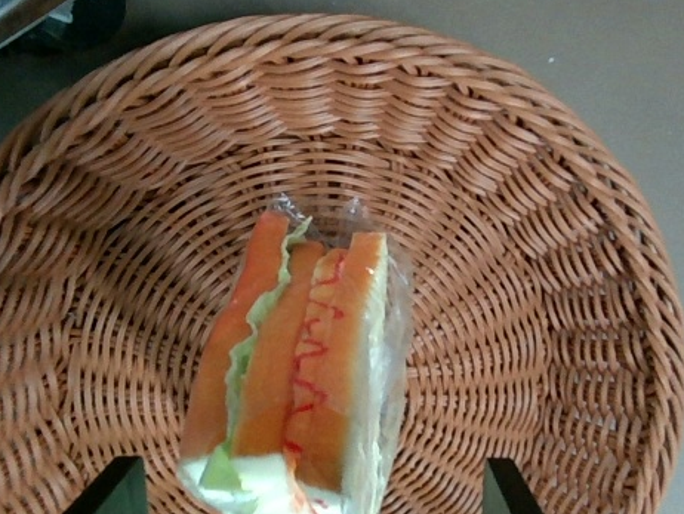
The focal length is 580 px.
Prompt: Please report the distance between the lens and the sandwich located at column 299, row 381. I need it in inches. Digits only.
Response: 5.9

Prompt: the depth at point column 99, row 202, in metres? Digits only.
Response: 0.219

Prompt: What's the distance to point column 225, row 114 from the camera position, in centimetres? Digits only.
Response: 21.5

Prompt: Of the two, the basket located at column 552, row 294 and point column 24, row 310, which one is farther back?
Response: basket located at column 552, row 294

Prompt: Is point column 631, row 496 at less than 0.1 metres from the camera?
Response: no

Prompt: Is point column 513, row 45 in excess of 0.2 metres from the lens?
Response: yes

